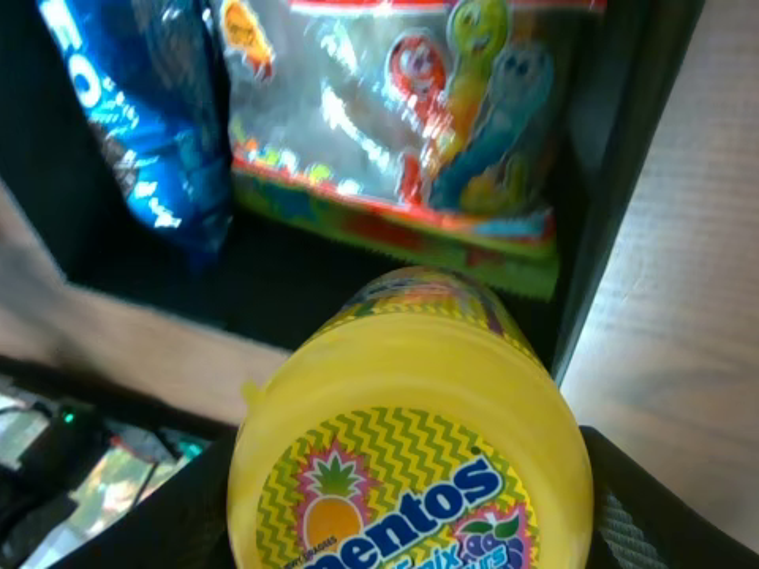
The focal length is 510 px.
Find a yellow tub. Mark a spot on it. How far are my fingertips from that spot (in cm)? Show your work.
Where the fingertips would meet: at (399, 470), depth ≈ 9.5 cm
Yellow tub: at (410, 457), depth ≈ 6.5 cm
Ahead = object depth - fingertip depth = 6.5 - 9.5 = -3.0 cm
Right of the fingertips ≈ 0.1 cm
Down from the fingertips ≈ -1.2 cm
Distance = √(ahead² + right² + down²) = √((-3.0)² + 0.1² + (-1.2)²) = 3.2 cm
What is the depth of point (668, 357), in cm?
22.7
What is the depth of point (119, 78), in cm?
16.5
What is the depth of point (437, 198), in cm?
16.4
